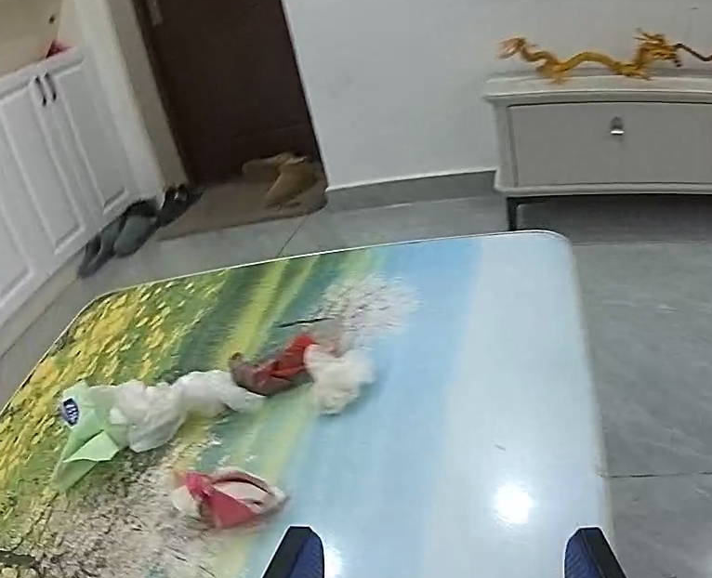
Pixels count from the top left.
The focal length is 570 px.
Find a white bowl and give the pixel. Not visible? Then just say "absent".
absent
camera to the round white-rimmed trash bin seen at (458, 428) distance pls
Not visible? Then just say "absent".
absent
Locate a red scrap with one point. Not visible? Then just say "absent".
(283, 368)
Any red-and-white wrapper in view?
Yep
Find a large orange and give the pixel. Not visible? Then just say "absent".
absent
